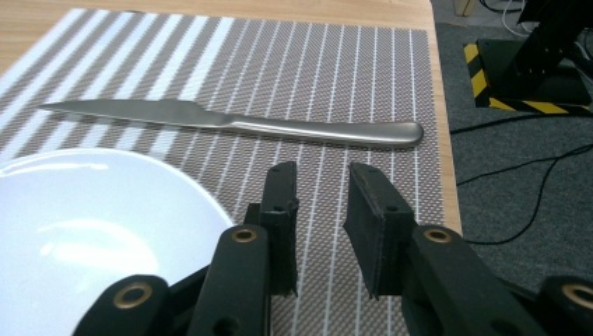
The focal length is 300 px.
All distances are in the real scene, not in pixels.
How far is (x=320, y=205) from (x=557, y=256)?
0.85 m

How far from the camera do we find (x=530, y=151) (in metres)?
0.87

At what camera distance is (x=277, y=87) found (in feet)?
0.66

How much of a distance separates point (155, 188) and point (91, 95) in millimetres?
108

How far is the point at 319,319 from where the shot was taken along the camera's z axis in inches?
4.94

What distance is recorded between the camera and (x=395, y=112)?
18.6cm

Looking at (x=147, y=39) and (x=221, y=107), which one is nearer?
(x=221, y=107)

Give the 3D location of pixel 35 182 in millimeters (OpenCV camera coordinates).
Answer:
(-129, 7, 150)

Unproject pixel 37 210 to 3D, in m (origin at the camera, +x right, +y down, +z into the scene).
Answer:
(-0.126, 0.021, 0.147)

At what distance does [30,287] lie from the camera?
132mm

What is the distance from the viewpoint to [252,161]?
0.17 meters

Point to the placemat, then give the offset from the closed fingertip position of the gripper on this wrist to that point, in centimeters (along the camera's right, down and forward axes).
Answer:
(315, 69), offset (0.5, -7.7, 9.7)

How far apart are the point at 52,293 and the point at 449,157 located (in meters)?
0.20

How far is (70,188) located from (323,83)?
155 millimetres

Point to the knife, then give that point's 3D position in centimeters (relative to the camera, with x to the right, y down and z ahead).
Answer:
(231, 122), at (-3.8, -2.7, 18.0)

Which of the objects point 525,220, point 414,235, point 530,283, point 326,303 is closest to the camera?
point 414,235

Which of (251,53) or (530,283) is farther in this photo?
(530,283)

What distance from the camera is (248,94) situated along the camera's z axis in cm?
19.8

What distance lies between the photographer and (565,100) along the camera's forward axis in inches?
37.42
